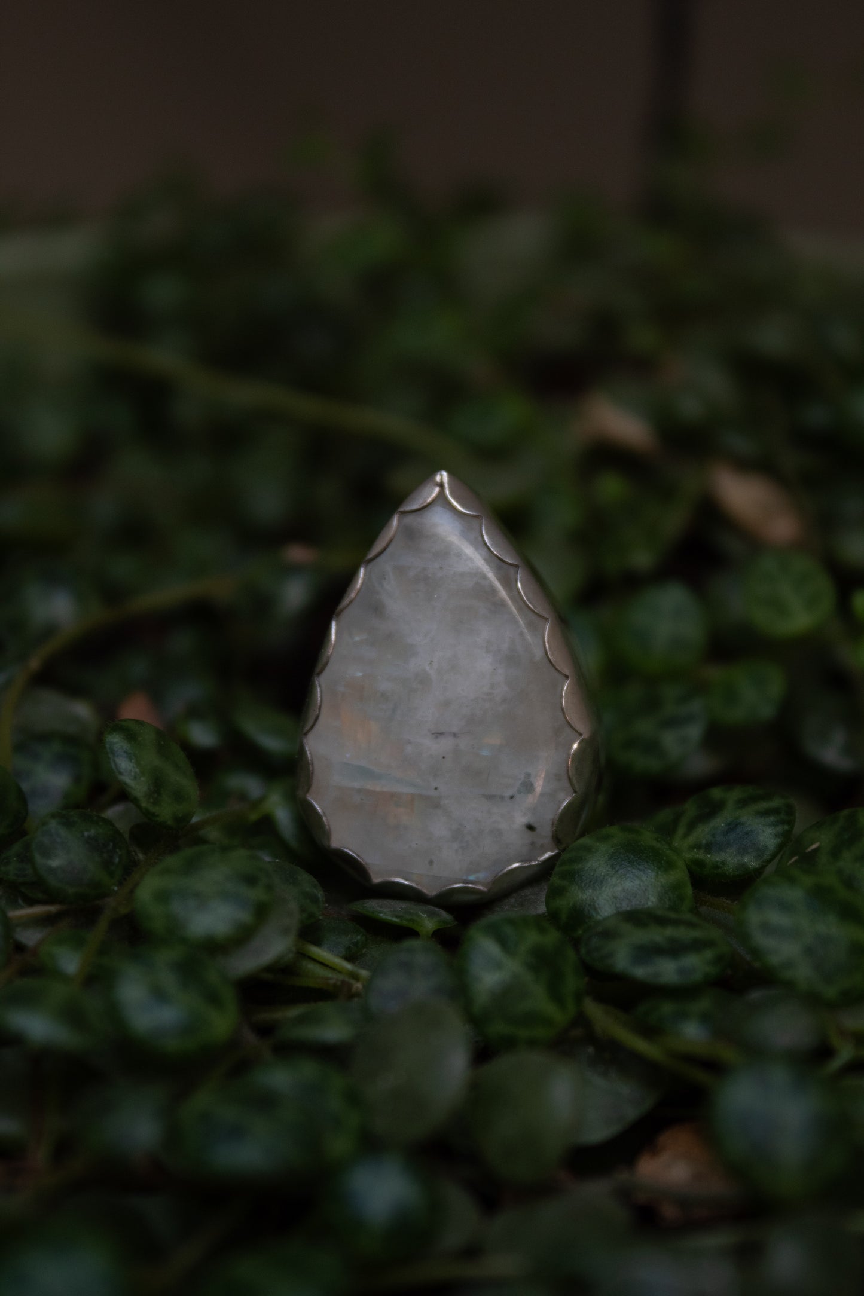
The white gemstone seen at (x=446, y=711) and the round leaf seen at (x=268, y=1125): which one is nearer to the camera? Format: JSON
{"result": "round leaf"}
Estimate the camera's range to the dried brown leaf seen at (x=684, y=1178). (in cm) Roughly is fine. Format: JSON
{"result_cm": 10}
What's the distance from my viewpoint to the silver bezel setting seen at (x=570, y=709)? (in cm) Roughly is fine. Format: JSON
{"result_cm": 11}
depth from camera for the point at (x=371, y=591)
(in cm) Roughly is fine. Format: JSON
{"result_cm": 11}
